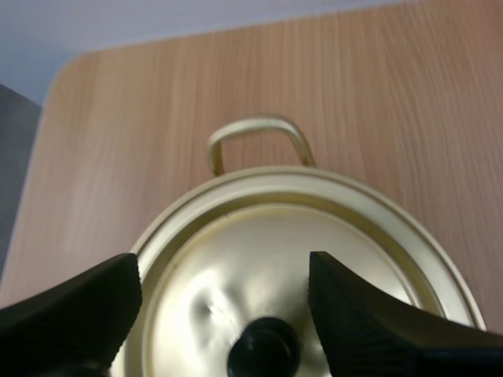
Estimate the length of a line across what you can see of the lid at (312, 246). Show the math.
True size ≈ 14.7 cm
Edge pixels: (134, 248), (439, 245)
Apparent size = √((439 - 134)² + (248 - 245)²) = 305 px
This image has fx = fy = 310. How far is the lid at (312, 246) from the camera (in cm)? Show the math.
Distance from the camera = focal length × true size / apparent size = 310 × 14.7 / 305 = 14.9 cm
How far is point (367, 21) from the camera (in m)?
0.25
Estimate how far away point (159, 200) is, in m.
0.25
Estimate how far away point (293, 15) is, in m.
0.27
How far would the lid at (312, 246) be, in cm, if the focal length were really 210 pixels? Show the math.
Distance from the camera = focal length × true size / apparent size = 210 × 14.7 / 305 = 10.1 cm
